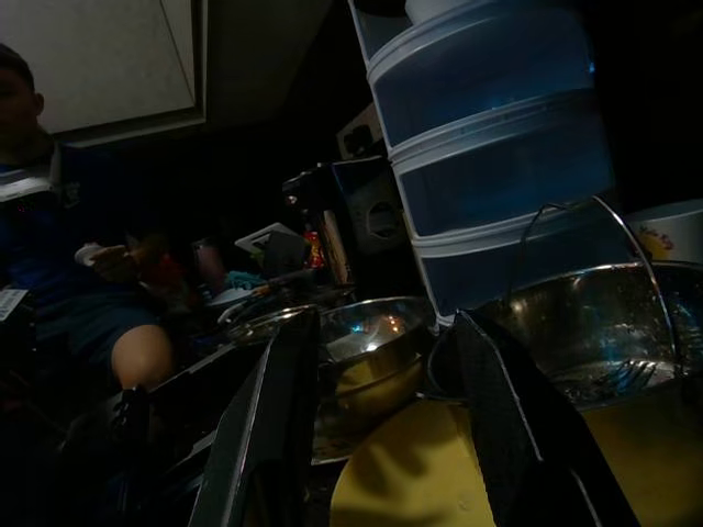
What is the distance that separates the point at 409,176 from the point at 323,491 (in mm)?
336

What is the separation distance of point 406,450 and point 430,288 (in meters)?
0.263

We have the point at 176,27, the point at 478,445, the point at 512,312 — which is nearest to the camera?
the point at 478,445

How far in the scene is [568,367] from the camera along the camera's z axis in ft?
0.926

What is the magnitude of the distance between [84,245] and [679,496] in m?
1.197

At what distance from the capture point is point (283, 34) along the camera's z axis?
0.982 meters

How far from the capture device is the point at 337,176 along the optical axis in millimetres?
768

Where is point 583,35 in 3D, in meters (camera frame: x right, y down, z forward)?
(0.247, -0.232, 0.468)

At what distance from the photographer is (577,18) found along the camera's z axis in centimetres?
45.0

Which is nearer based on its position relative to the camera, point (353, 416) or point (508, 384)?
point (508, 384)

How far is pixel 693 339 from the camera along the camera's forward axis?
8.61 inches

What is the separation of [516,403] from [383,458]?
230 millimetres

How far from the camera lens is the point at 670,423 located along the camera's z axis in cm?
16.3

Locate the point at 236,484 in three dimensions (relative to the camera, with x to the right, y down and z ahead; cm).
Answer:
(-1.6, 3.2, 6.3)

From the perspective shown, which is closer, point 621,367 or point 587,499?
point 587,499

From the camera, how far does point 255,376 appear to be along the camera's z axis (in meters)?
0.081

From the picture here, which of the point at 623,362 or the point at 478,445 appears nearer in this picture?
the point at 478,445

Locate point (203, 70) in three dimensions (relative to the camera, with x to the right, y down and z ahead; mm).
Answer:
(-355, -449, 1079)

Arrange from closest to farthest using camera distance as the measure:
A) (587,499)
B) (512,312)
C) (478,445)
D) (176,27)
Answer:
(587,499) → (478,445) → (512,312) → (176,27)

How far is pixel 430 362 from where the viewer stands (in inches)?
9.89

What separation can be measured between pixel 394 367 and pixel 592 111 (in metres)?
0.323

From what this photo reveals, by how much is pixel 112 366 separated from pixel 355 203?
2.054 ft

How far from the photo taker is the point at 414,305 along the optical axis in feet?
1.254
